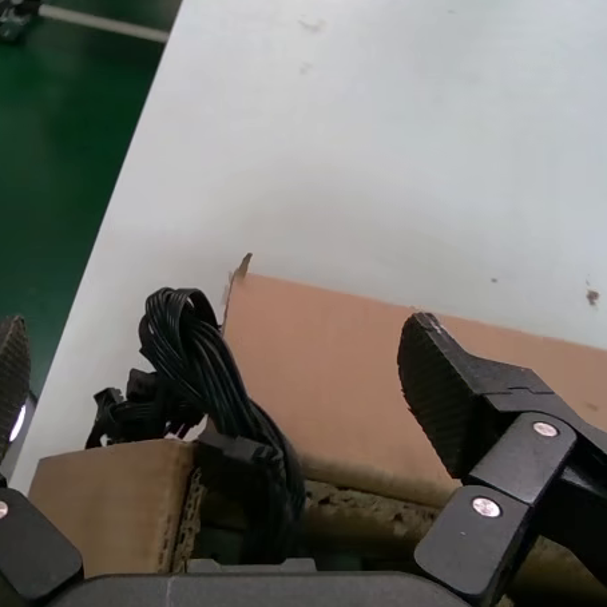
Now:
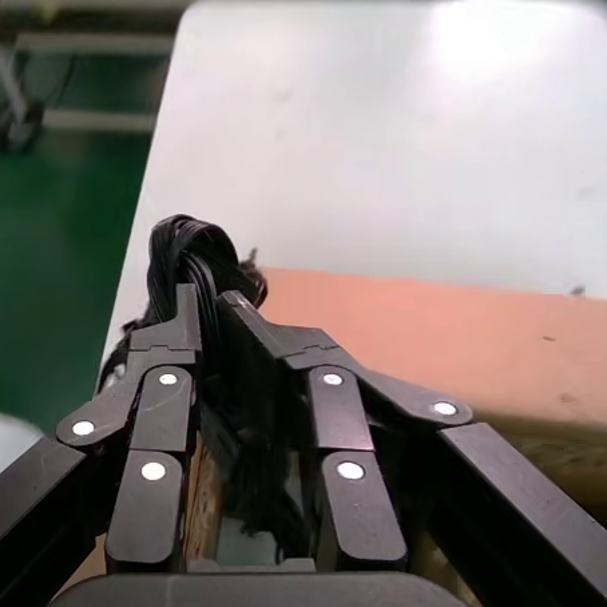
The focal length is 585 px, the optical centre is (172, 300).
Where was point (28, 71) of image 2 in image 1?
out of view
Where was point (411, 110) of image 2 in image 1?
[453, 67]
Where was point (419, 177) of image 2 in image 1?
[450, 144]
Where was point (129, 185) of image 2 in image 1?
[122, 99]
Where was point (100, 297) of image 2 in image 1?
[84, 215]
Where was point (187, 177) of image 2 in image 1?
[197, 103]
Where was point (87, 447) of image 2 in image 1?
on the gripper
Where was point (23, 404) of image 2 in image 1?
out of view
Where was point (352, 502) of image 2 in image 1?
on the gripper
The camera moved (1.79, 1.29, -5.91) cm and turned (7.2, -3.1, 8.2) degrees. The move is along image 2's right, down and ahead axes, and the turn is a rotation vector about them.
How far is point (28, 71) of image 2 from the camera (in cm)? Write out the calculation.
Match in image 1: out of view, so can't triangulate
Depth ≈ 210.8 cm
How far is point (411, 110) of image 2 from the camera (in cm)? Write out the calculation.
Match in image 1: (453, 67)
Lens distortion: small
Without the rotation = (453, 67) rotated by (-7.2, 3.1, -8.2) degrees = (448, 105)
Shift in x = 448 - 411 = 37 px
Pixels from centre = 448 - 172 = 276 px
Depth = (focal length · move right - pixels from centre · move ahead) / shift = (585 · 1.79 - 276 · (-5.91)) / 37 = (1047.15 - (-1631.16)) / 37 = 2678.31 / 37 = 72.4 cm
